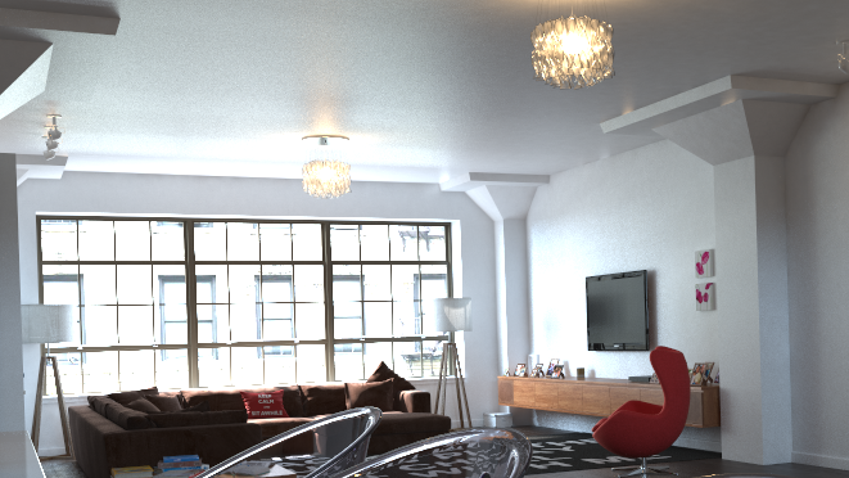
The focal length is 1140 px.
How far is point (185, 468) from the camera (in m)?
7.752
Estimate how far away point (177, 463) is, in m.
7.755
